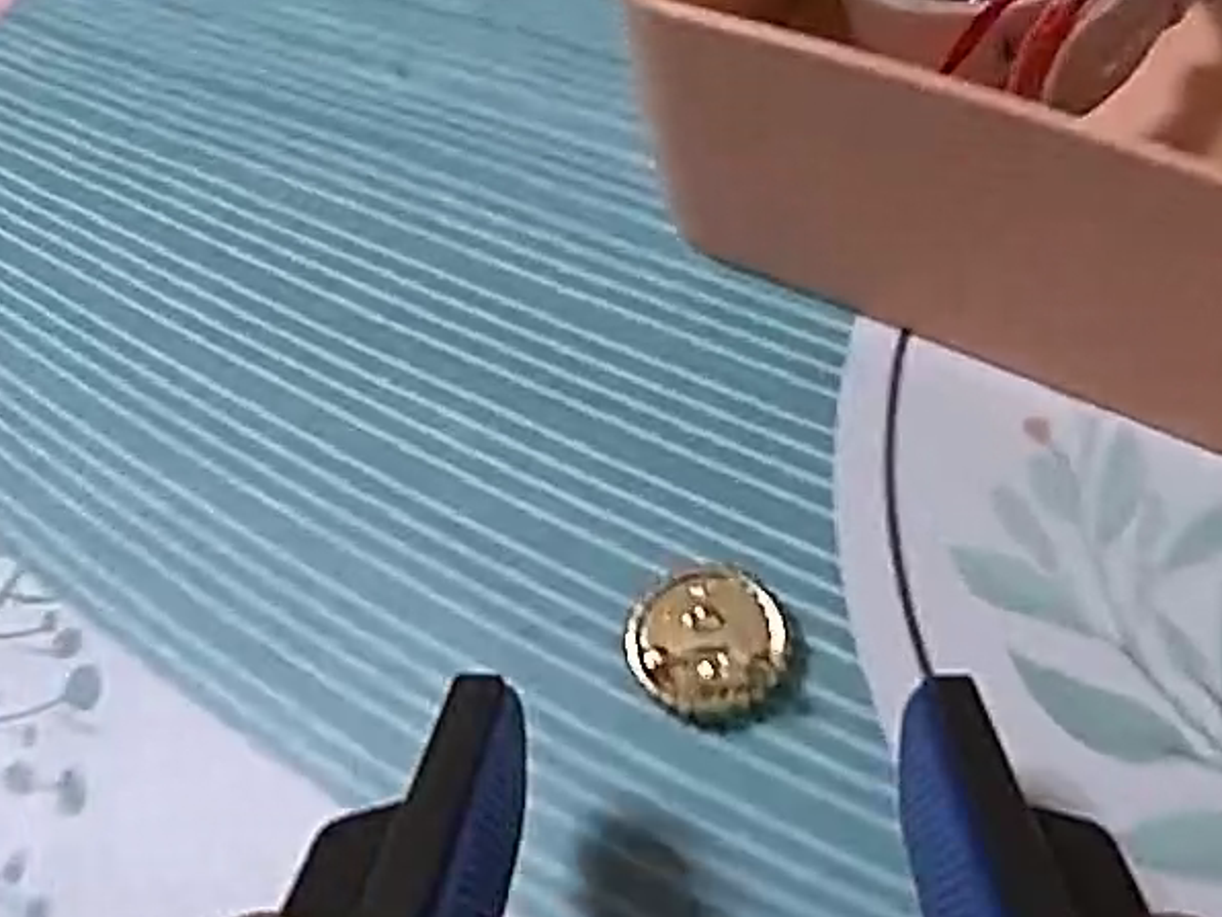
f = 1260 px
With the gripper opened to 0.84 centimetres, will the gold brooch at (708, 647) fit between the fingers? (yes/no)
Answer:
no
For the bed at (212, 202) and the gold brooch at (708, 647), which is farther from the camera?
Answer:
bed
